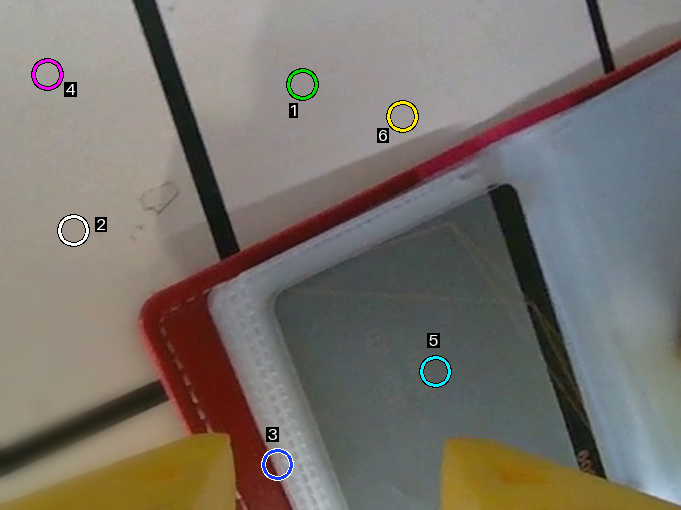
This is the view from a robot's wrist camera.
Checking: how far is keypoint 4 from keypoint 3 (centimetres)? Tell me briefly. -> They're about 7.2 cm apart.
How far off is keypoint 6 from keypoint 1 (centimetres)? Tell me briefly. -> Approximately 2.2 cm.
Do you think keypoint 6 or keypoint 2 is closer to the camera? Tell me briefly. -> Keypoint 2, by the look of it.
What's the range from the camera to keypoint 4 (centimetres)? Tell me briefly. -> It's about 10.7 cm away.
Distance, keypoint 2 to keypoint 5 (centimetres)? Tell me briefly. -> That's roughly 6.7 cm.
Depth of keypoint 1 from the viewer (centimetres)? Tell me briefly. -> 12.7 cm.
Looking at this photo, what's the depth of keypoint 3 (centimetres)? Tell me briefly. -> The depth is 11.7 cm.
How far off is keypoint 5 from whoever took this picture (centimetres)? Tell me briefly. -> I'd say 12.9 cm.
